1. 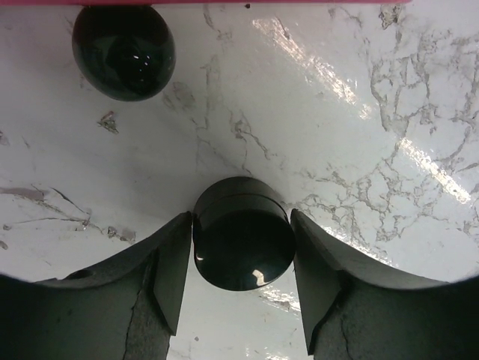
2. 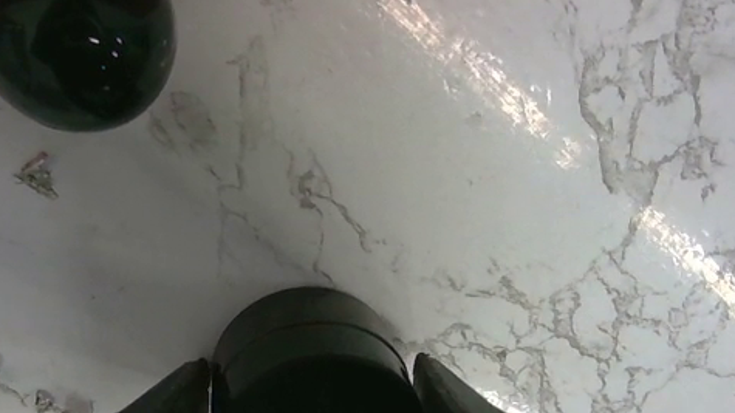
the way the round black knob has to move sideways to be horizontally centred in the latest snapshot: right.
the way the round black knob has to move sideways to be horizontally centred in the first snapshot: right.
